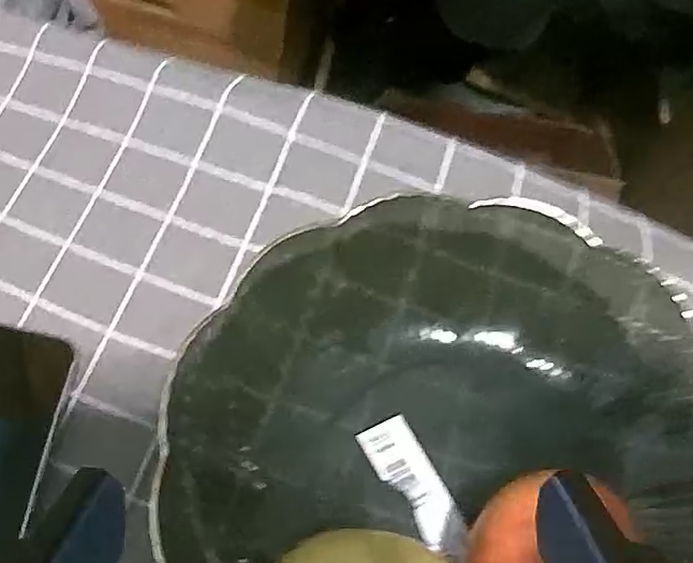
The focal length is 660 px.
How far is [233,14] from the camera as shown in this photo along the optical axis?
2.396 ft

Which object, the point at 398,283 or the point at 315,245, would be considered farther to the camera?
the point at 398,283

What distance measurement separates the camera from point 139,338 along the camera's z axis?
0.285 metres

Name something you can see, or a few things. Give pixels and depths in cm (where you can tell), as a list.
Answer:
- checked table (9,177): 30.7 cm
- dark scalloped glass bowl (332,308)

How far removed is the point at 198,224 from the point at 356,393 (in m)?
0.112

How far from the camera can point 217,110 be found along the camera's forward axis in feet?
1.099

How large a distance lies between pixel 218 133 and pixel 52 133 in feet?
0.301

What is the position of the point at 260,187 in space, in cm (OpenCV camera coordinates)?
(-4.3, -4.7, 32.7)

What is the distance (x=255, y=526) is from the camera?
24.8 centimetres

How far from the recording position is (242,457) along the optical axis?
259 mm

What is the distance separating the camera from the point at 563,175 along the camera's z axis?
691 millimetres

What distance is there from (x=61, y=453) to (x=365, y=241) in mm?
162

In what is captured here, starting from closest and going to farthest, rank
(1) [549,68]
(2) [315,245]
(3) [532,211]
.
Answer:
(2) [315,245], (3) [532,211], (1) [549,68]

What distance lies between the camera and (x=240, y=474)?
0.255 m

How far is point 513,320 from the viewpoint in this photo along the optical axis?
309mm

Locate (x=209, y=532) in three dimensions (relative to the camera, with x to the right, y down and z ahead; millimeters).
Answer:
(-49, 91, 223)

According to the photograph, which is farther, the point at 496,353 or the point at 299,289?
the point at 496,353

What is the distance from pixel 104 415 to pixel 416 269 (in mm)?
159
